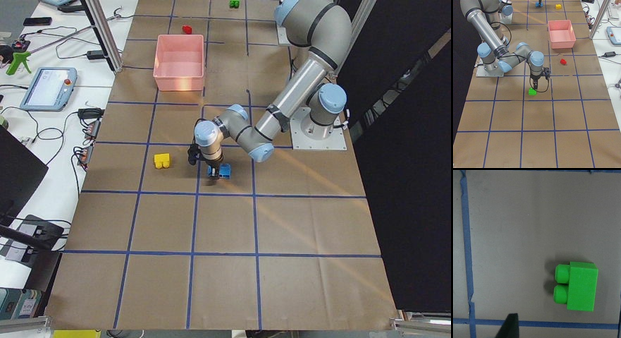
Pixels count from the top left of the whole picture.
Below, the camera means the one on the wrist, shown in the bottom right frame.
- quick check: the green block at <577, 286> left or right of the tool tip
Tell me briefly.
- Right, that's it.
- Say the depth of the green block at <577, 286>. Roughly is fine. Answer in a sentence.
- It's about 0.25 m away.
